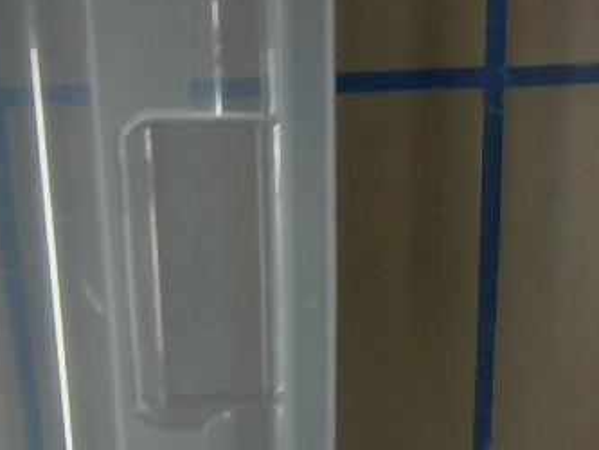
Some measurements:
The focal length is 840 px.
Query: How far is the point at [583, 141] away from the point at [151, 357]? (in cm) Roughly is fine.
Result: 25 centimetres
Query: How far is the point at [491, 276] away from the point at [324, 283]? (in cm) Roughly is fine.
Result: 24 centimetres
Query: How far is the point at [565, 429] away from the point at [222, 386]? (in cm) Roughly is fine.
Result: 19 centimetres
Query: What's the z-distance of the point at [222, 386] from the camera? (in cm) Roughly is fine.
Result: 44 centimetres
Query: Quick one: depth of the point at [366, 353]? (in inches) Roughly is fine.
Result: 17 inches
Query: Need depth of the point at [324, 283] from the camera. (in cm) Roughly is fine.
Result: 22 centimetres
